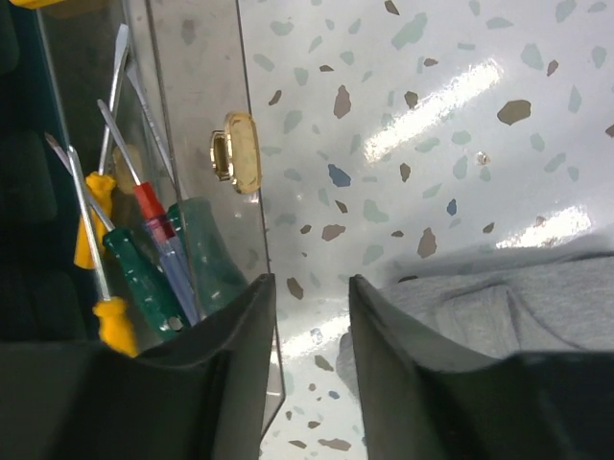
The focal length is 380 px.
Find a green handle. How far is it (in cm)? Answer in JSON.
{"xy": [152, 292], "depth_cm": 23.8}
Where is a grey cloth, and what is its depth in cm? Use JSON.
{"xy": [554, 306], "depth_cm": 22.6}
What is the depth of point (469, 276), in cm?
24.4
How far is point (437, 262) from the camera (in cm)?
27.5
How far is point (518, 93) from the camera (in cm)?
23.4
